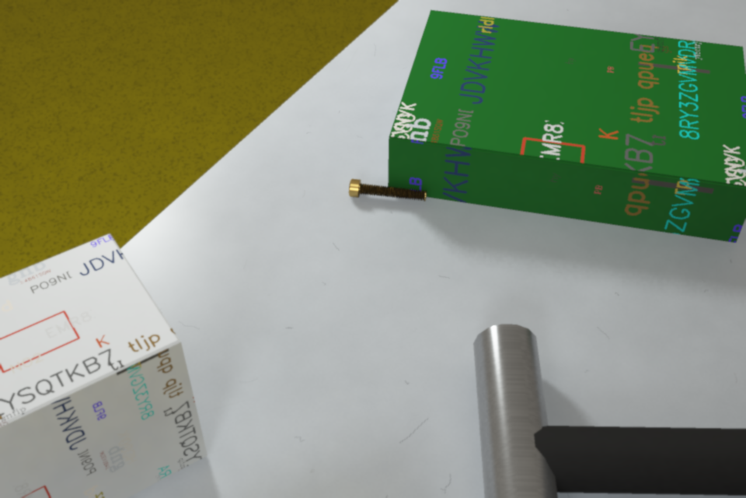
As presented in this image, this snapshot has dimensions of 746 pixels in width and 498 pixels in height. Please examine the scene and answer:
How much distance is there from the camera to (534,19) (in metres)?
0.594

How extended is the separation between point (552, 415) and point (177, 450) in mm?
151

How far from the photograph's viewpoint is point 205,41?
2055mm

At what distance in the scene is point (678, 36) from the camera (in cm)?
58.0

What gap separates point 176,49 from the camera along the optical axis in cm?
203.3

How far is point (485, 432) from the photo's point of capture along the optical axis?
0.356 metres

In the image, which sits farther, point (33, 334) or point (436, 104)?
point (436, 104)

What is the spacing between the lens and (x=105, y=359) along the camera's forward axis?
1.023 ft

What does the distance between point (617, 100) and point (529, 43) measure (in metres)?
0.064

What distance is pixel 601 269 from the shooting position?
441 millimetres

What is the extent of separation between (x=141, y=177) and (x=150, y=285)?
135.2 centimetres

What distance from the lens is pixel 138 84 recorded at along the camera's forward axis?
6.375 ft

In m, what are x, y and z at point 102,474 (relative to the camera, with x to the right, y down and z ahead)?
(-0.098, 0.082, 0.339)

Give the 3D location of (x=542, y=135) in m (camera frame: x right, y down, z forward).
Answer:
(0.082, -0.055, 0.455)

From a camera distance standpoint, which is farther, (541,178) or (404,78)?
(404,78)

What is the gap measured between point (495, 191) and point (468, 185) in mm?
14

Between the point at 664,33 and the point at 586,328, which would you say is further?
the point at 664,33
